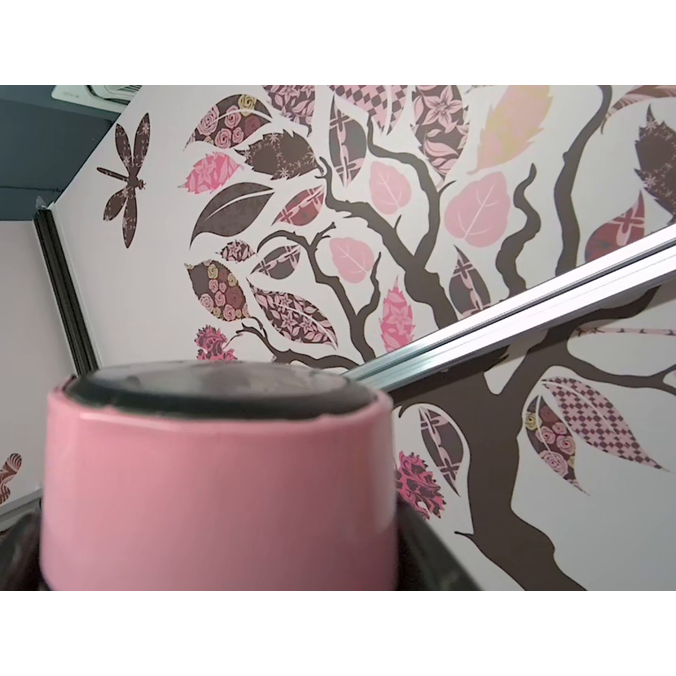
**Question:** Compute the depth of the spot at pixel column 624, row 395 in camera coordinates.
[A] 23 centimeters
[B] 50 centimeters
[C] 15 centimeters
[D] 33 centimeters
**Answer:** [B] 50 centimeters

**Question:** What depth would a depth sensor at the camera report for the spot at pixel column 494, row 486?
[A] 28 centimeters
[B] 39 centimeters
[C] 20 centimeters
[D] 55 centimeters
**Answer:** [D] 55 centimeters

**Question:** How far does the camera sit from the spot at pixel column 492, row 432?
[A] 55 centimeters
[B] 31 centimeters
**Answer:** [A] 55 centimeters

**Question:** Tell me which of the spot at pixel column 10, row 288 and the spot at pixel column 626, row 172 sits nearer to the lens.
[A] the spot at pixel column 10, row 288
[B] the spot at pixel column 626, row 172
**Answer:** [B] the spot at pixel column 626, row 172

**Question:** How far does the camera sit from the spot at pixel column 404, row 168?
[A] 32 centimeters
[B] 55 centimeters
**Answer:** [B] 55 centimeters

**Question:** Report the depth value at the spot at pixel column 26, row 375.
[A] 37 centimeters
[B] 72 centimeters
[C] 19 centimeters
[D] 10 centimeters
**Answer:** [B] 72 centimeters

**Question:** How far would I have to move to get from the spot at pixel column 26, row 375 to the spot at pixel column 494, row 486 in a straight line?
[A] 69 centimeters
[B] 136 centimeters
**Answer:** [A] 69 centimeters

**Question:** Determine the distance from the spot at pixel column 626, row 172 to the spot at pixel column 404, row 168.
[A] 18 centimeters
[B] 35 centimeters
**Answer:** [A] 18 centimeters

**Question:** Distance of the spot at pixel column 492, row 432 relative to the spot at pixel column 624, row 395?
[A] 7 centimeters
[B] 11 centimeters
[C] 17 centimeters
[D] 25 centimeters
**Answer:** [B] 11 centimeters

